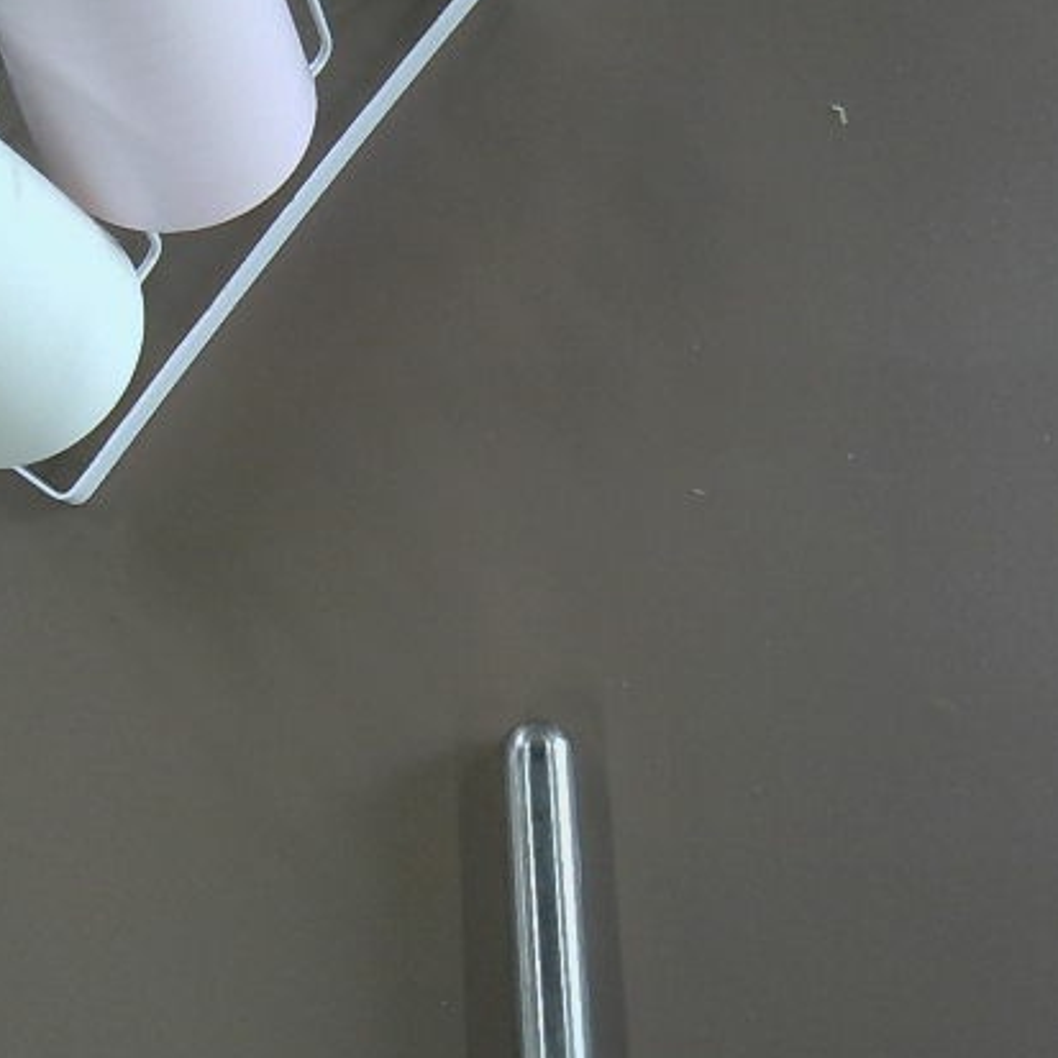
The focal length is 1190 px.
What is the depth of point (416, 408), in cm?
39.4
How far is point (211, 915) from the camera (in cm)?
37.8
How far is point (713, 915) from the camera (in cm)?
37.9
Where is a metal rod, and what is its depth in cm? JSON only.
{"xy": [544, 838], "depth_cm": 36.5}
